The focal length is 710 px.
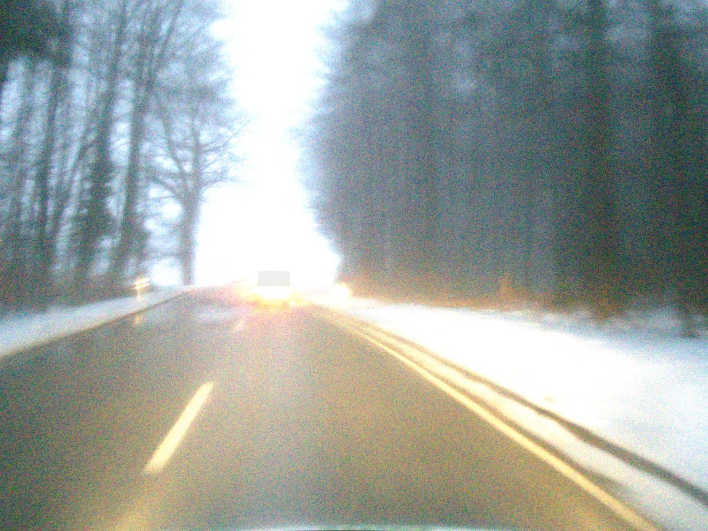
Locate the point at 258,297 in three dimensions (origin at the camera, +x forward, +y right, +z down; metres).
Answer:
(29.74, -4.00, 1.27)

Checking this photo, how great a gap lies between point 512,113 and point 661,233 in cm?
685

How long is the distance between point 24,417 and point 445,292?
88.4 ft

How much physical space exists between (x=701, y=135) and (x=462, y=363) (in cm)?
694

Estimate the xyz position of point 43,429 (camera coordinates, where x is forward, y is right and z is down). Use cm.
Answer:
(664, -291, 146)

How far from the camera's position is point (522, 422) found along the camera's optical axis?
7.68m

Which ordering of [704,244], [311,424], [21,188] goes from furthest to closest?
[21,188] > [704,244] > [311,424]

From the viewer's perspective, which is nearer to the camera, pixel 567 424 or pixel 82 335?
pixel 567 424

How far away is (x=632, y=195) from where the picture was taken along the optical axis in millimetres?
17078

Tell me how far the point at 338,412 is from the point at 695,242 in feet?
28.5

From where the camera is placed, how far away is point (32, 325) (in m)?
16.7

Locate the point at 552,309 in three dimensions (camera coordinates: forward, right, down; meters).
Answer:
(20.73, 5.73, 1.20)

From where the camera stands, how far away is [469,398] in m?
8.83

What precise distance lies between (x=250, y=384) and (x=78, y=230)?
31.0m

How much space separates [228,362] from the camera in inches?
458

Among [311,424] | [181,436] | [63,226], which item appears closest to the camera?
[181,436]

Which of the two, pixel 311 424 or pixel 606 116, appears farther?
pixel 606 116

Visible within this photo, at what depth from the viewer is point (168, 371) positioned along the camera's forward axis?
10.5 meters

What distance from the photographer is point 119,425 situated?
22.8 feet

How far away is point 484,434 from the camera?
6.90 meters

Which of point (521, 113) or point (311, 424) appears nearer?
point (311, 424)

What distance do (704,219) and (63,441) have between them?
13.4m

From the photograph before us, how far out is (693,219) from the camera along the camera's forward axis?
14.8 metres
